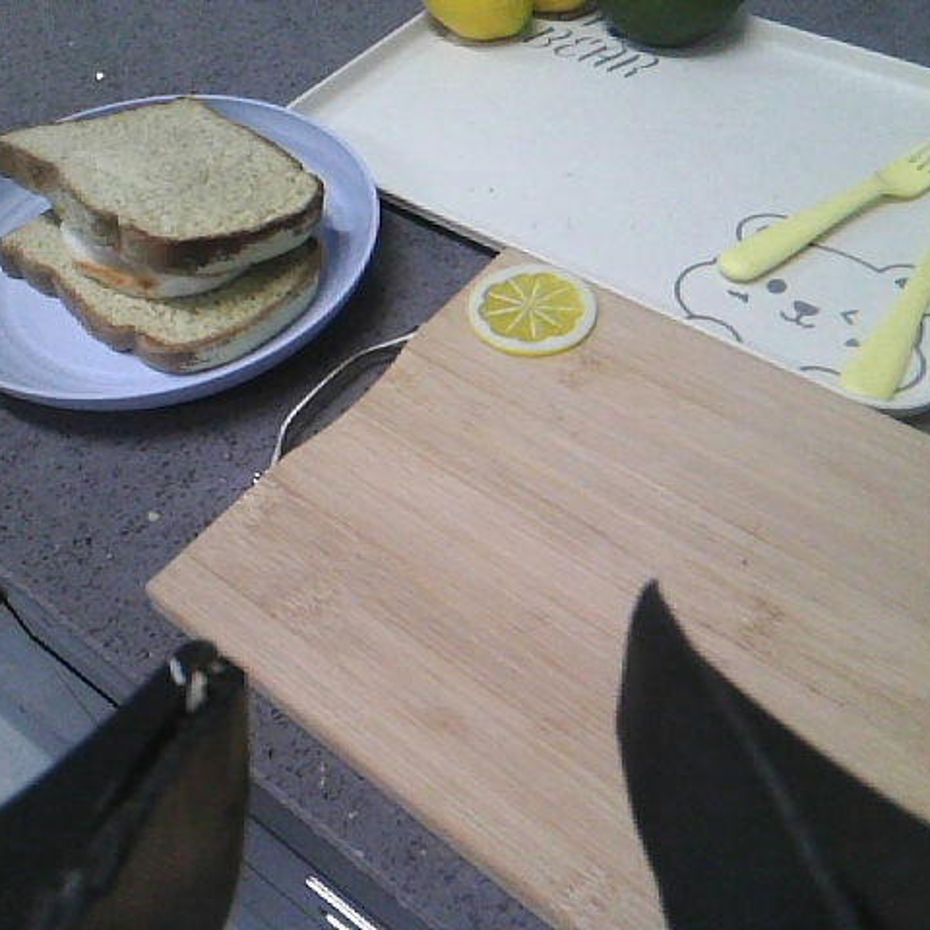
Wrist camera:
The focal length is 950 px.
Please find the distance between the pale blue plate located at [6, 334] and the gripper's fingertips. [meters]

Something like 0.402m.

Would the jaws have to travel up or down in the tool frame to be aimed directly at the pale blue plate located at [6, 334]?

You'd move down.

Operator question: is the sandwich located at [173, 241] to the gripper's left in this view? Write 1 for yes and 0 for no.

1

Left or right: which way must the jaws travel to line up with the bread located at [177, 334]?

Left!

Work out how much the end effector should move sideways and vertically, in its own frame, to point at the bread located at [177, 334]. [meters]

Go 0.108m left and 0.034m down.

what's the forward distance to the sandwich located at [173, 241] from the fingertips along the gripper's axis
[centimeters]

30.8cm more.

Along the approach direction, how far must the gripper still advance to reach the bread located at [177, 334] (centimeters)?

Approx. 31.9cm.

